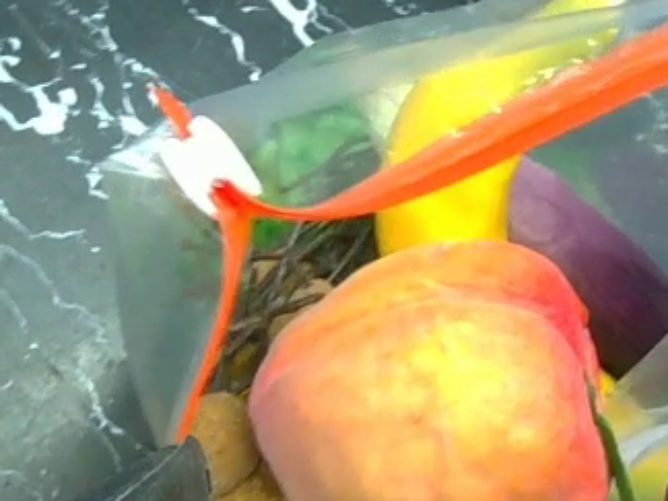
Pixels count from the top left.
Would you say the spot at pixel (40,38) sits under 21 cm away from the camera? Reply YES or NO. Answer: NO.
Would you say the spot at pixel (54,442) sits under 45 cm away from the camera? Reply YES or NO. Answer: YES.
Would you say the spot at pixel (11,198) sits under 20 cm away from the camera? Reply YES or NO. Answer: NO.
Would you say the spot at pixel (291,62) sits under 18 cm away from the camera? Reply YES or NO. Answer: NO.
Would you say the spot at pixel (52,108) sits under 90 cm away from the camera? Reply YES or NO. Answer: YES.
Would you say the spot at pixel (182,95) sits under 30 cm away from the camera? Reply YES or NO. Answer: NO.
